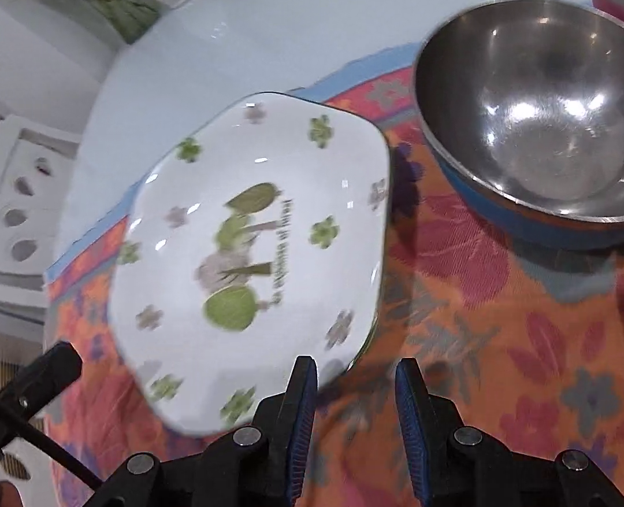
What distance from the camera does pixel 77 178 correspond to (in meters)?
0.44

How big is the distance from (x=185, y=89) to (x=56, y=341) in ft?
1.01

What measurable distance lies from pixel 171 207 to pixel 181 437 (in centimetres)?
15.1

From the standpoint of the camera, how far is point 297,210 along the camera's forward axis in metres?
0.20

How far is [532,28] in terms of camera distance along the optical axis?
115 millimetres

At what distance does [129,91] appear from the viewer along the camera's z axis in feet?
1.49

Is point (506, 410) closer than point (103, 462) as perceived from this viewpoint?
Yes

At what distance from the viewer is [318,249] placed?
186 millimetres

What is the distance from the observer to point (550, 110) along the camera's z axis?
0.441ft

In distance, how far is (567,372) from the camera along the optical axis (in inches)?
4.51

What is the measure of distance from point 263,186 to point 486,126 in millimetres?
133

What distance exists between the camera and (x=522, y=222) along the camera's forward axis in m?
0.10

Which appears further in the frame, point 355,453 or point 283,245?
point 283,245

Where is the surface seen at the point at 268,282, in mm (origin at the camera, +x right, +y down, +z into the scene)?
(-24, 16, 193)

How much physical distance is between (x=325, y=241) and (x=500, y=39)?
0.13 meters

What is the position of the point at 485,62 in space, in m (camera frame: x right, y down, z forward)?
(0.074, -0.088, 0.129)

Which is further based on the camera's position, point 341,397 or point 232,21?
point 232,21
